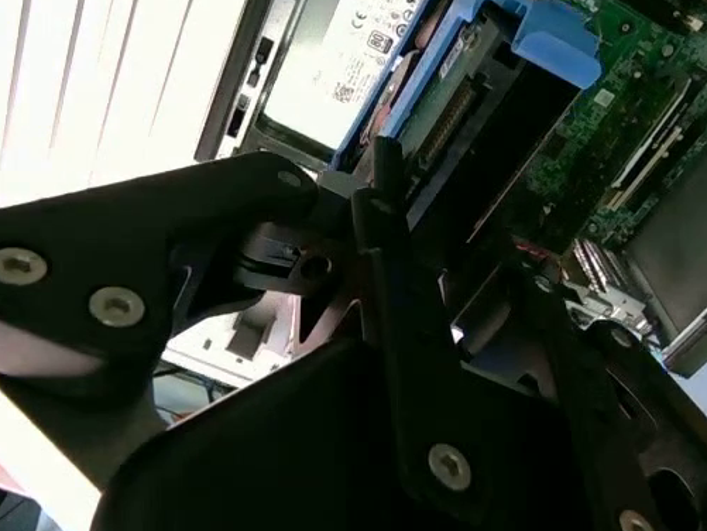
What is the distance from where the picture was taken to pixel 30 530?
2277 mm

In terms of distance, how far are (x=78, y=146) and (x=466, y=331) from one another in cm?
49.2

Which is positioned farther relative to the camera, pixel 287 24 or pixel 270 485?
pixel 287 24

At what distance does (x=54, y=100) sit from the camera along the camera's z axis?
19.42 inches

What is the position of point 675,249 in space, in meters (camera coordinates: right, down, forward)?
(0.260, -0.013, 0.433)

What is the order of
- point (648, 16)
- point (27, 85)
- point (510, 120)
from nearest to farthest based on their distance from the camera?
point (510, 120)
point (648, 16)
point (27, 85)

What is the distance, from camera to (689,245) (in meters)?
0.419

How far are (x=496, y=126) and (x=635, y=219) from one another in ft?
1.375

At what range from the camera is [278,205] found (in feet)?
0.339

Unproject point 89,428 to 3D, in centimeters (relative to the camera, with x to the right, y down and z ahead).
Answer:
(-3.1, 1.9, 6.9)

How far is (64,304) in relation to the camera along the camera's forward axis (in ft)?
0.228

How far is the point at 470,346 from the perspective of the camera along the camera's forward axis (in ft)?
0.415

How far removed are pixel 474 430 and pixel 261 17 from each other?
10.08 inches

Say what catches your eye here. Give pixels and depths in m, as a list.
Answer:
- disk (469,85): 0.125 m

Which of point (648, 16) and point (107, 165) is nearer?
point (648, 16)

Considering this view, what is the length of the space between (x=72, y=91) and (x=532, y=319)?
19.54 inches

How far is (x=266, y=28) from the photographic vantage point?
0.915ft

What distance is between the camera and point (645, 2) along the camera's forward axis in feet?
1.243
